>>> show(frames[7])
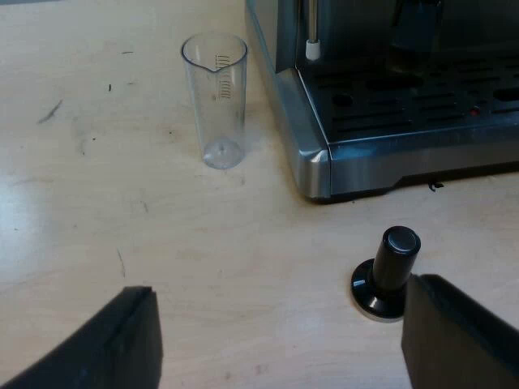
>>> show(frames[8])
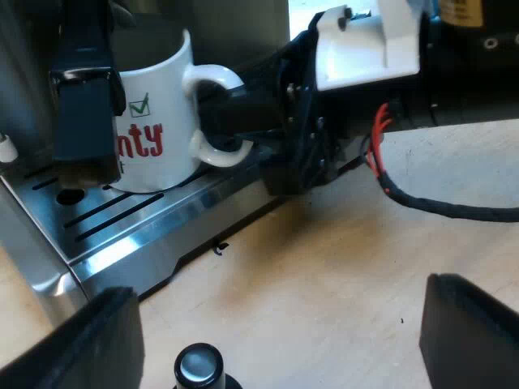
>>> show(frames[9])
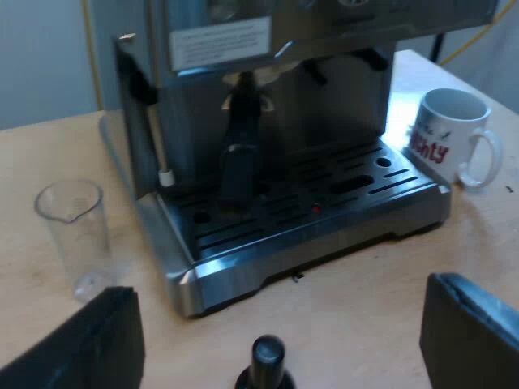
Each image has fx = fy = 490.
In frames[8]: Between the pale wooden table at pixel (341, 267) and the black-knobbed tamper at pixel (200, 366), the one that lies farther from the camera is the pale wooden table.
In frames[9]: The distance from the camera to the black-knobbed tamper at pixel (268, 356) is 13.9 inches.
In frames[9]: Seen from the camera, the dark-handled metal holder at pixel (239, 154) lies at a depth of 12.7 inches.
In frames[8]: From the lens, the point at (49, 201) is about 13.3 inches away.
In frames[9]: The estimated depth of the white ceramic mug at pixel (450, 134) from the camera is 22.7 inches.
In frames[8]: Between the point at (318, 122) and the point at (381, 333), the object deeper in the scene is the point at (381, 333).
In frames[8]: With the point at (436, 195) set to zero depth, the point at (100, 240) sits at -4.7 inches.
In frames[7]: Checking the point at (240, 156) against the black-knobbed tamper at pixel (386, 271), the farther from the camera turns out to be the point at (240, 156).
